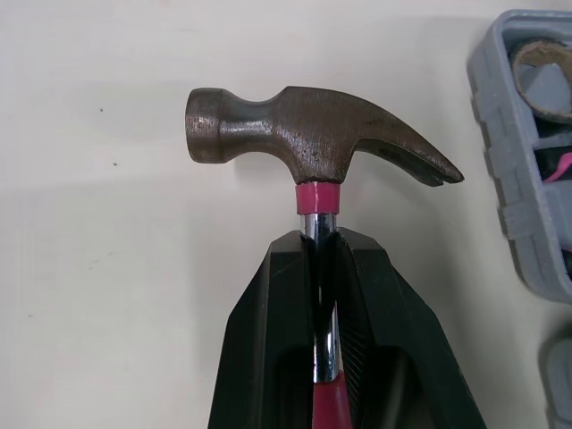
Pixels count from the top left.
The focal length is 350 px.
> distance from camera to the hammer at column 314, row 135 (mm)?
96mm.
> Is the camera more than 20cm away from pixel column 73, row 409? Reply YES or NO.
NO
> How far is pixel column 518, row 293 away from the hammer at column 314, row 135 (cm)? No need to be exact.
approx 10cm
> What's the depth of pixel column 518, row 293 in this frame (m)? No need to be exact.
Roughly 0.13m.
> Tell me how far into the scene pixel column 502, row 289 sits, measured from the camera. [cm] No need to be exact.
It's about 13cm away.
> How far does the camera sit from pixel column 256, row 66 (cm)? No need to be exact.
Close to 14cm.
